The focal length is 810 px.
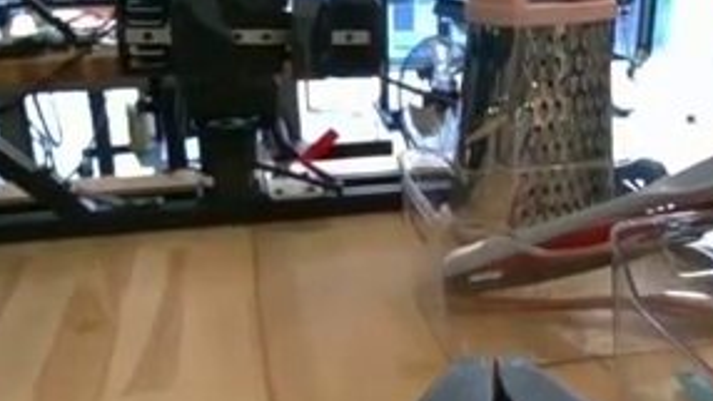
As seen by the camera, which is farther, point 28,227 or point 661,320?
point 28,227

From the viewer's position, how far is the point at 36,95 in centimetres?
174.3

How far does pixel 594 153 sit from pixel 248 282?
0.978ft

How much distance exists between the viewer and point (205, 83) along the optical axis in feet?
1.93

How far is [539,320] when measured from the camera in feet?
1.87

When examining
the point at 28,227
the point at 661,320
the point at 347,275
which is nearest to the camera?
the point at 661,320

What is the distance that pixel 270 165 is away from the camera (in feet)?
2.60

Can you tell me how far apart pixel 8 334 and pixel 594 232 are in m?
0.41

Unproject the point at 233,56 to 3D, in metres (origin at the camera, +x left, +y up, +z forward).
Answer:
(0.085, 0.100, 0.588)

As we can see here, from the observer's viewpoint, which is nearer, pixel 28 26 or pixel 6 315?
pixel 6 315

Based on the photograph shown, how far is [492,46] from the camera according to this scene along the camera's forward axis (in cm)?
63.5

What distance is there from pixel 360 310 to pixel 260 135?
24.0 centimetres

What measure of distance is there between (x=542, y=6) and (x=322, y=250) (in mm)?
272

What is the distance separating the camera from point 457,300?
603mm

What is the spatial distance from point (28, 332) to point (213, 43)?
0.786 ft

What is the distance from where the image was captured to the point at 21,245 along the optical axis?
746 mm

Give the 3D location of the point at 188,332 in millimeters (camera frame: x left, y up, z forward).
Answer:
(116, -93, 573)

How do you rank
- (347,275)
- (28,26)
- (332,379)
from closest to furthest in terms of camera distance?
(332,379)
(347,275)
(28,26)

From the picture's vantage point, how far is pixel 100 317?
604mm

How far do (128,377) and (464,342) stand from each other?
0.22 metres

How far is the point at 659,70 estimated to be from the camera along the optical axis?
15.502ft

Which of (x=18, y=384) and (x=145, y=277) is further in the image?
(x=145, y=277)

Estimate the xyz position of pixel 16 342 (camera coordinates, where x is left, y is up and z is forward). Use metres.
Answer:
(0.232, -0.098, 0.571)
